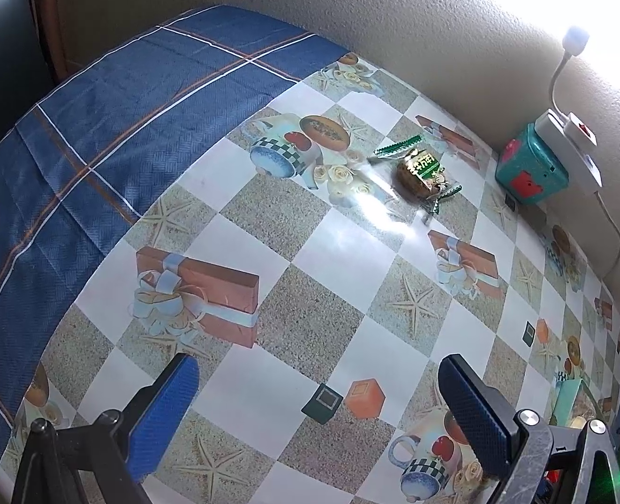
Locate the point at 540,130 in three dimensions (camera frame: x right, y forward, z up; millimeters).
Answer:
(275, 241, 154)

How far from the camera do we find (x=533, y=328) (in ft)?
0.805

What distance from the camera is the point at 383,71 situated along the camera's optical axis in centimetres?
35.1

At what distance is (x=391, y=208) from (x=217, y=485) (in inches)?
10.23

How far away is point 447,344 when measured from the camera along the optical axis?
21.3 centimetres

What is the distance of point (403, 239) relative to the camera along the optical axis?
0.240m

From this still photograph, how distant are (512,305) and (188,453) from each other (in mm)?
323

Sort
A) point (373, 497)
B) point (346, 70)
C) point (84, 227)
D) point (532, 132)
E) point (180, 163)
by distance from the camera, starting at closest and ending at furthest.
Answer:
point (373, 497), point (84, 227), point (180, 163), point (532, 132), point (346, 70)

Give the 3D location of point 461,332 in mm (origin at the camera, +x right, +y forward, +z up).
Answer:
(133, 221, -69)

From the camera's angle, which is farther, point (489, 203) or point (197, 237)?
point (489, 203)

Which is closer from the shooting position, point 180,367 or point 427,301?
point 180,367

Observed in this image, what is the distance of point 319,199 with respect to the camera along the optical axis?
23.4cm

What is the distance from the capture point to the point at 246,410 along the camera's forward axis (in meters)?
0.161

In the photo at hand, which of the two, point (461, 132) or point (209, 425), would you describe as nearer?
point (209, 425)

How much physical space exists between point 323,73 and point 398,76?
0.126 meters

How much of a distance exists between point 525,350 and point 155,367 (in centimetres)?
34.2

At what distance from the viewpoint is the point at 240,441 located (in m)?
0.152

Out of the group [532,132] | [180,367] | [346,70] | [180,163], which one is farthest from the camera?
[346,70]

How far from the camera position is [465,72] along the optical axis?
0.292 metres

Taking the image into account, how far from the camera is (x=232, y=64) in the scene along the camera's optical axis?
0.934 feet

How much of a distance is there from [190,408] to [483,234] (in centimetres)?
31.5

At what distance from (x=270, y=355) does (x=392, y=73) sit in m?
0.402

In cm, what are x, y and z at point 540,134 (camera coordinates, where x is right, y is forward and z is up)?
(27.6, 24.6, 15.0)
